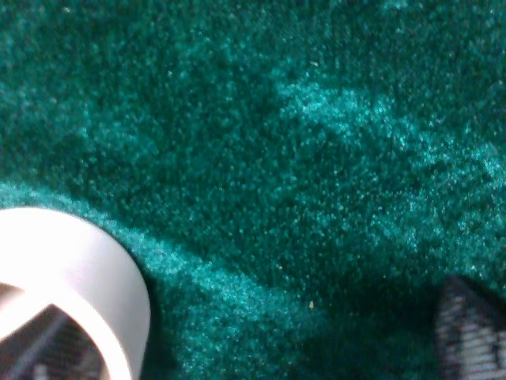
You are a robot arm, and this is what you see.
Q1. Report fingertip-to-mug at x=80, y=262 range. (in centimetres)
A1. 4.9 centimetres

